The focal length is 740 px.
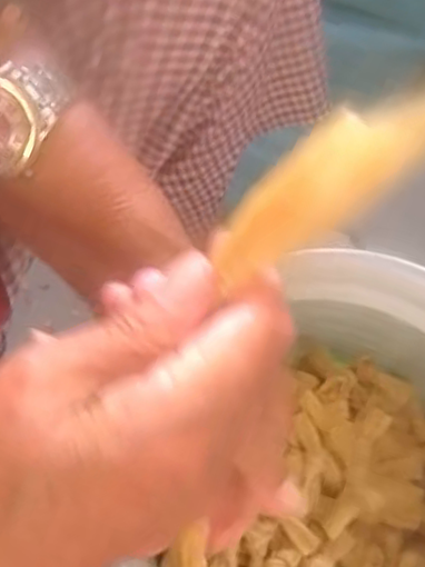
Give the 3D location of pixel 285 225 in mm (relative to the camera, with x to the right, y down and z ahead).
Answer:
(18, -15, 186)

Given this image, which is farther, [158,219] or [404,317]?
[404,317]

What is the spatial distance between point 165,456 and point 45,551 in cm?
3.8

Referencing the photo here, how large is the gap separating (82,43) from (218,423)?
207mm

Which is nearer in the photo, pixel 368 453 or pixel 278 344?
pixel 278 344

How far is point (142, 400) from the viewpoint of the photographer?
17.9 centimetres

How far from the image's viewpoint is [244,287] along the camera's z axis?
0.197 metres

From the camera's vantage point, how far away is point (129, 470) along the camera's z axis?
6.76 inches

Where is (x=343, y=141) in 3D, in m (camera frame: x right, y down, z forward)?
(0.031, -0.034, 0.175)

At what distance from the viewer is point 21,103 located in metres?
0.271

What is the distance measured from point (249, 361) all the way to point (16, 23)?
170 millimetres

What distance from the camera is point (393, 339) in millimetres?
551

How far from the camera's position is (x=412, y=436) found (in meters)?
0.574

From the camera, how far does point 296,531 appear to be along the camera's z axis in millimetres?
489

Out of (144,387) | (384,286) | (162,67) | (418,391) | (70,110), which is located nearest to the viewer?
(144,387)

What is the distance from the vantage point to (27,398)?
181 millimetres

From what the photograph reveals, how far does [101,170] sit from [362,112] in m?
0.135

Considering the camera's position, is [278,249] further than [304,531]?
No

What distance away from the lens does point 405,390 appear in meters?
0.579

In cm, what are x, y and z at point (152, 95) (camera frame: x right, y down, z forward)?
(-2.9, -9.1, 35.3)

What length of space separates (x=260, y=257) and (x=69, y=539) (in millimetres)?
84

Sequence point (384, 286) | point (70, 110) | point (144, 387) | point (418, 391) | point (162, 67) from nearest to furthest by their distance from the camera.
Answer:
point (144, 387)
point (70, 110)
point (162, 67)
point (384, 286)
point (418, 391)

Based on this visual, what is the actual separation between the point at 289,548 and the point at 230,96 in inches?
11.51
